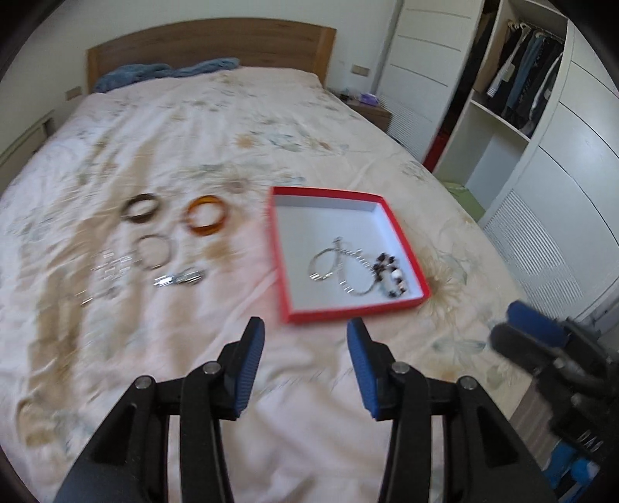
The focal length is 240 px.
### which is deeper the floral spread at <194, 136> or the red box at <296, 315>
floral spread

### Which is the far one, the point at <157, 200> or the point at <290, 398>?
point at <157, 200>

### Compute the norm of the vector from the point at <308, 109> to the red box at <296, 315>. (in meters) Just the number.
0.884

